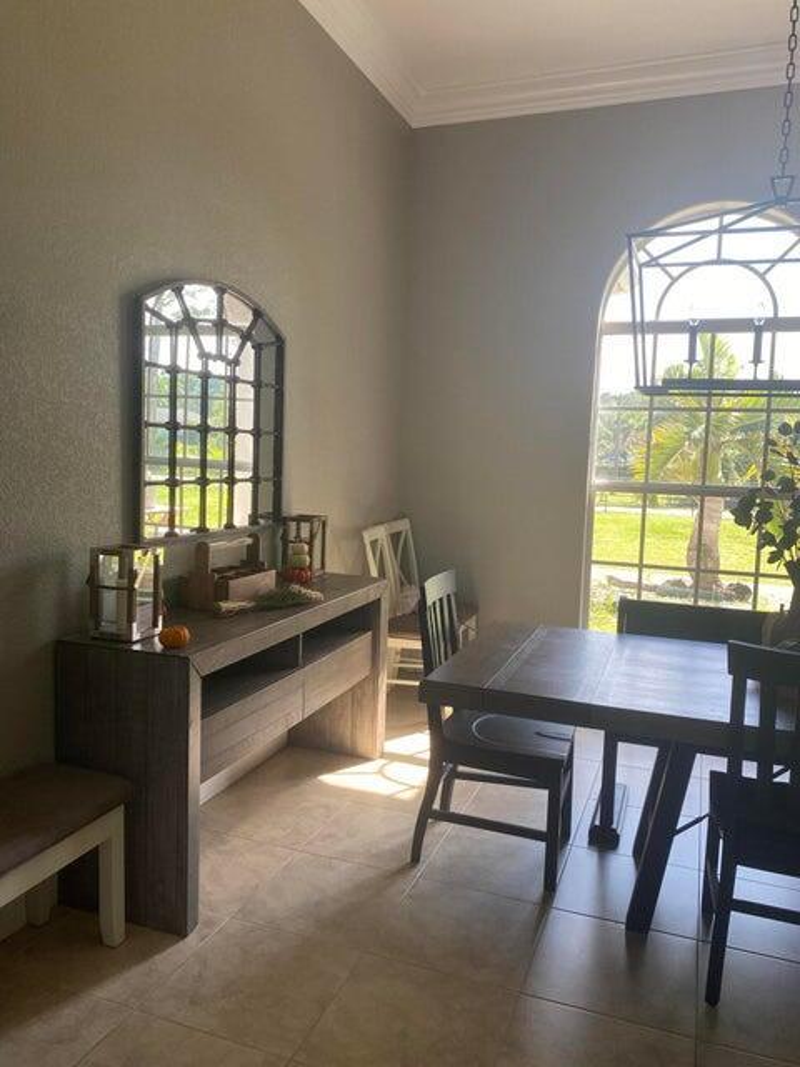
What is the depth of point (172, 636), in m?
2.148
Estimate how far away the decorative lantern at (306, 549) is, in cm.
320.3
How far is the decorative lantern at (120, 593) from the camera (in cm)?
217.4
